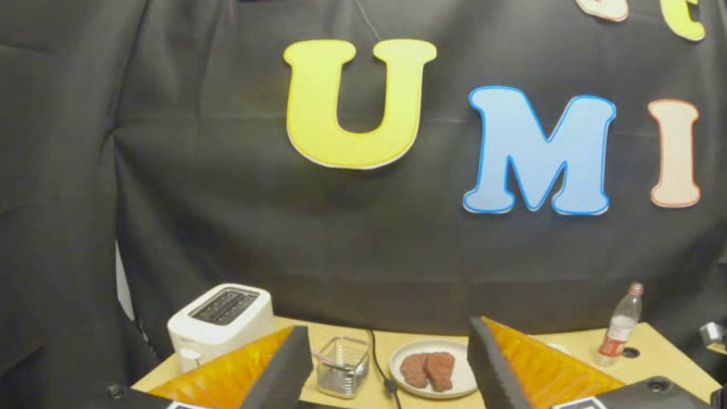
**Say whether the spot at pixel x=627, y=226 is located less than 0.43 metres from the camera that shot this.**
no

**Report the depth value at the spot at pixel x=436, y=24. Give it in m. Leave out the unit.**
0.632

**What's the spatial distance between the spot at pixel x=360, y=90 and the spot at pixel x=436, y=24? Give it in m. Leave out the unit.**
0.235

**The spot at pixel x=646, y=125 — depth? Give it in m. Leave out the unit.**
0.558

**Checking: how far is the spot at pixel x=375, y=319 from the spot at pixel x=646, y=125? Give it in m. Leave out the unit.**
0.812

